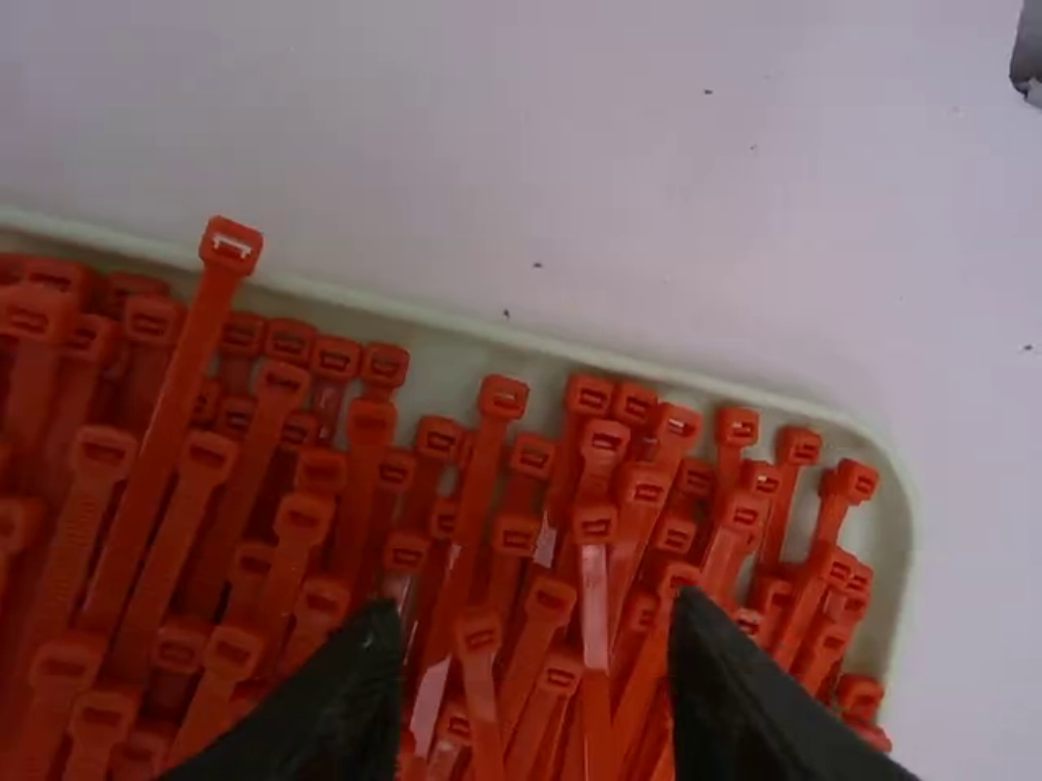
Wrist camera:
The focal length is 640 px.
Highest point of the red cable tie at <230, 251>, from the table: 0.8 inches
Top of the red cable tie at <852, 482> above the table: 0.7 inches
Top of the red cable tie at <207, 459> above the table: 0.6 inches
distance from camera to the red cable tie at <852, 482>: 5.8 inches
